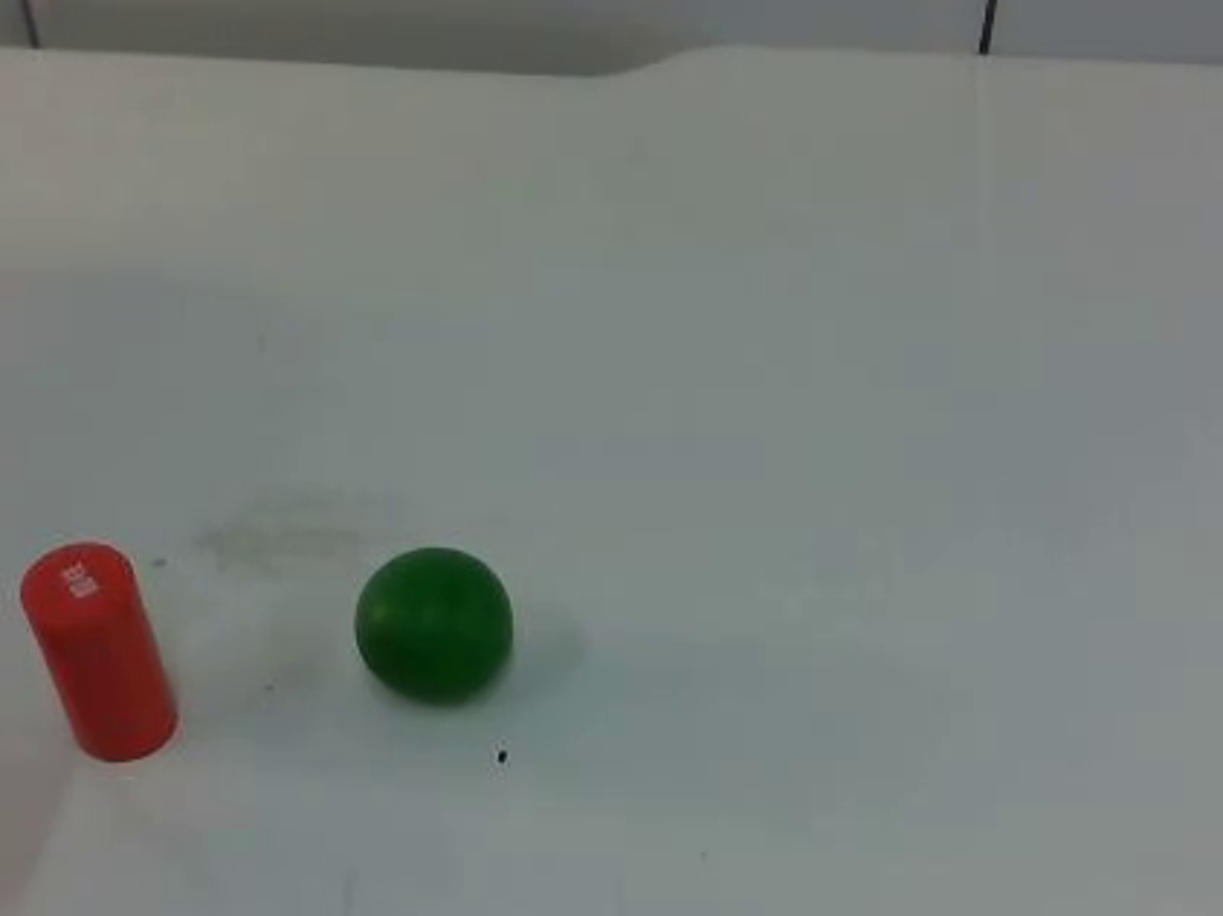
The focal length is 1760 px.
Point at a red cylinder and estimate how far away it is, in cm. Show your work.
Position in the image: (102, 653)
Endpoints: (50, 669), (155, 635)
Size in the image = √((155 - 50)² + (669 - 635)²) = 110 px
Physical size ≈ 2.8 cm
Distance = focal length · physical size / size in the image = 1760 · 2.8 / 110 = 44.8 cm
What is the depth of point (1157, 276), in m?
0.637
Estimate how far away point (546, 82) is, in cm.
72.1
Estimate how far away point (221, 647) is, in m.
0.524
